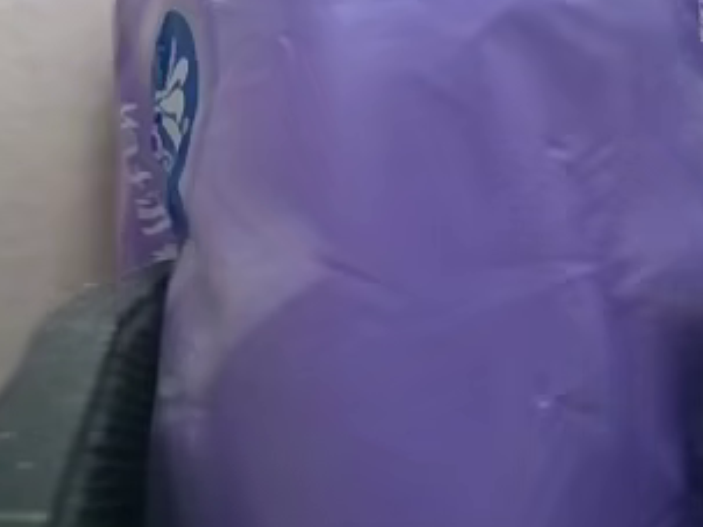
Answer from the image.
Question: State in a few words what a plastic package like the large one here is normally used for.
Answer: Holding and protecting a product

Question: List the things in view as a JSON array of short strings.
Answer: ["purple plastic package", "dark grey-green object with a ridged edge", "pale beige background surface"]

Question: i need the depth for the point at (251,472)
Answer: 0.068 meters

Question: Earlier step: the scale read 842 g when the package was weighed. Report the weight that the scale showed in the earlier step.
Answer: The scale showed 842 g.

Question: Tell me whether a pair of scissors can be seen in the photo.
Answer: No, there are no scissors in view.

Question: Compute the depth of the point at (286,105) in camera coordinates.
Answer: 0.081 meters

